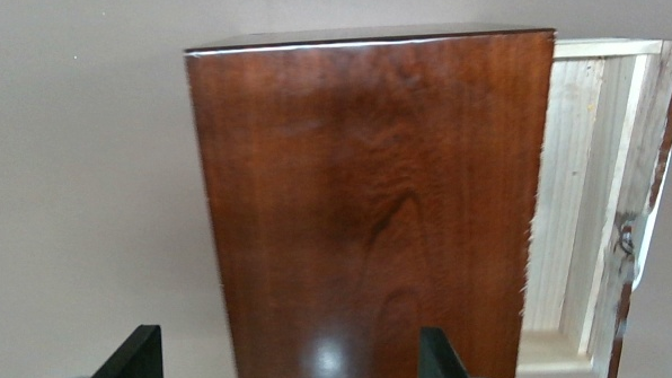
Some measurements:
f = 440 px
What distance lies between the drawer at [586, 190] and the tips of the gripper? Approx. 14.7 in
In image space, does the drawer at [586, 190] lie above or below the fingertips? Above
